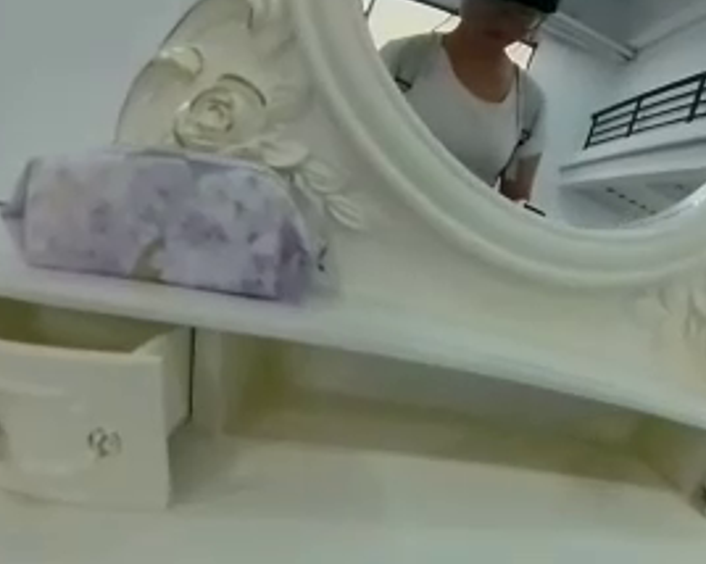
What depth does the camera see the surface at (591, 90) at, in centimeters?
555.9 cm, roughly.
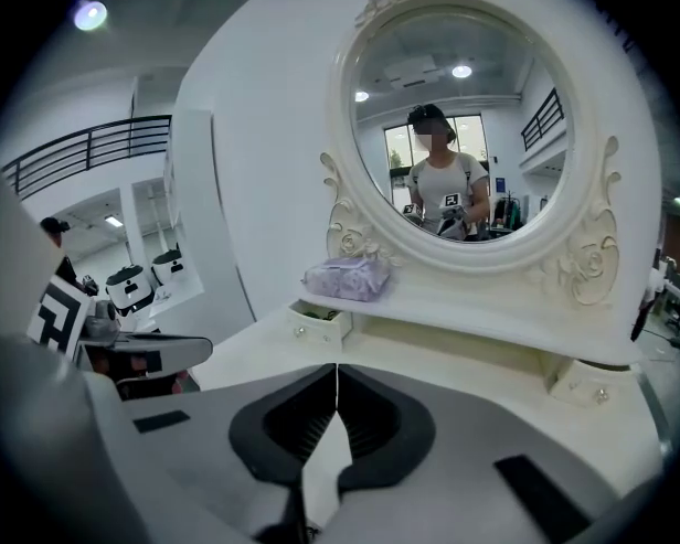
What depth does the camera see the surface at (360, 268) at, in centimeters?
30.6 cm, roughly.
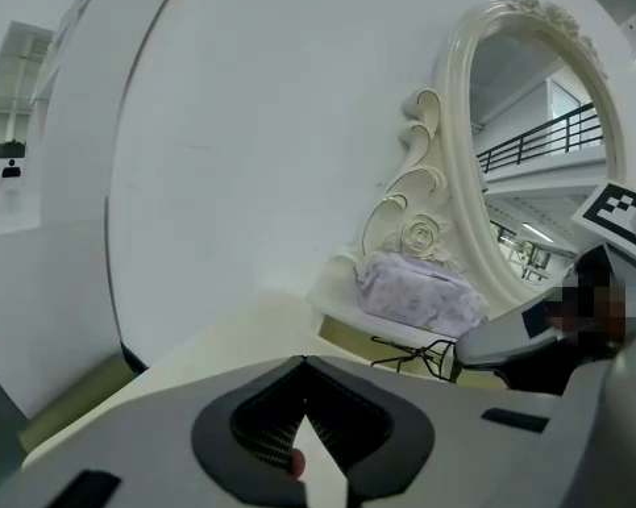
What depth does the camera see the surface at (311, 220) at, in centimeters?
35.8 cm, roughly.
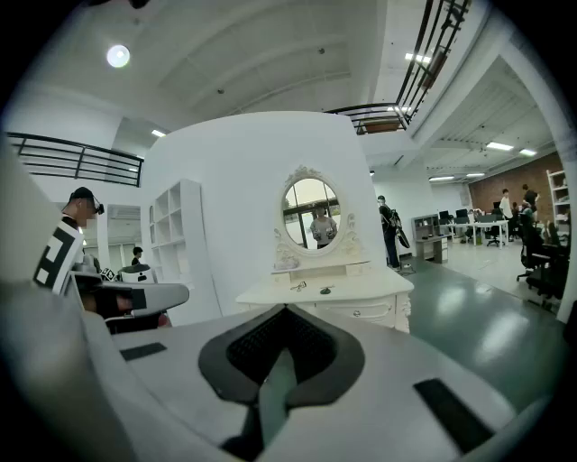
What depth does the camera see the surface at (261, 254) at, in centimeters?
117.0 cm, roughly.
